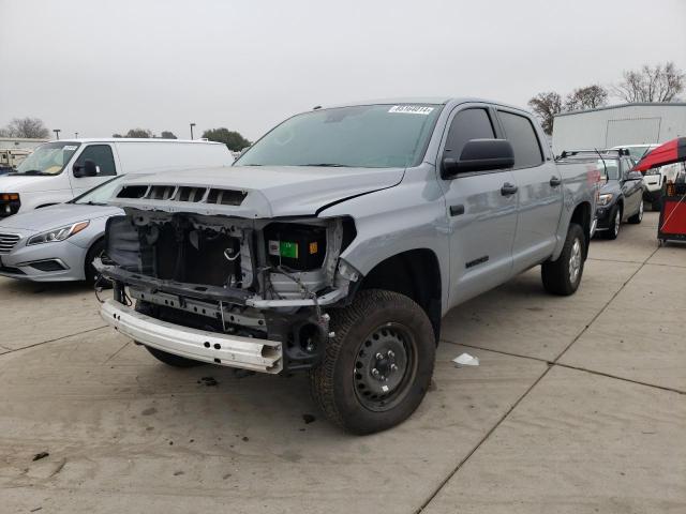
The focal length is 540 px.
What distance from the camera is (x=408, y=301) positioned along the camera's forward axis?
10.4 feet

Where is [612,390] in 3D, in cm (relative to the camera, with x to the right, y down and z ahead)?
(183, 90, 369)

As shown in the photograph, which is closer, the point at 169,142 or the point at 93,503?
the point at 93,503

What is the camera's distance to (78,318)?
18.4 ft

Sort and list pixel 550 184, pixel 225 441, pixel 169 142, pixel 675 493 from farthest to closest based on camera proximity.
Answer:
pixel 169 142, pixel 550 184, pixel 225 441, pixel 675 493

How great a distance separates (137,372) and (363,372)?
2.08 m

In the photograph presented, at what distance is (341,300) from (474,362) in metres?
1.92

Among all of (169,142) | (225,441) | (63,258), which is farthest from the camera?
(169,142)

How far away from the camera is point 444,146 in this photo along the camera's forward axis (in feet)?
12.0

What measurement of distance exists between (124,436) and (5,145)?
54782mm

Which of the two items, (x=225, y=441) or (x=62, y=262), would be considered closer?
(x=225, y=441)

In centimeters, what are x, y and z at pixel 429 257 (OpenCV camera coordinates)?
(54, 0, 343)

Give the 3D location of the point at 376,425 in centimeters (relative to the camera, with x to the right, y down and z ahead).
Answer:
(19, 97, 312)

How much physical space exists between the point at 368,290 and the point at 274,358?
0.71 meters

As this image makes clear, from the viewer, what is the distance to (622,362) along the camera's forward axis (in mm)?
4164

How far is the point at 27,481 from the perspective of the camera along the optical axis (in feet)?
9.22

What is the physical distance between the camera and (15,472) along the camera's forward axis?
2.89 m

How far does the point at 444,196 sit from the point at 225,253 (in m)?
1.48

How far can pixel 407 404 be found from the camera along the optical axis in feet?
10.8

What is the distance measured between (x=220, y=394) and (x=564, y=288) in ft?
13.0

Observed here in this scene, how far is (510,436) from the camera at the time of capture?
3.13 metres

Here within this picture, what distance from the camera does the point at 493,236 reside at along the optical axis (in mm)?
4070

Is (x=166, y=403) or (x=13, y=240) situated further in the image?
(x=13, y=240)
